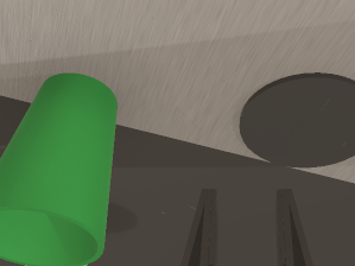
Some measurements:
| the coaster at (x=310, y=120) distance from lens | 29.9 centimeters. |
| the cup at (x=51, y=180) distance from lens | 24.1 centimeters. |
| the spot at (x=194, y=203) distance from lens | 40.0 centimeters. |
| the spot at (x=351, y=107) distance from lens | 28.6 centimeters. |
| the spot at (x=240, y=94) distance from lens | 29.4 centimeters. |
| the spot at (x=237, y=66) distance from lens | 27.6 centimeters. |
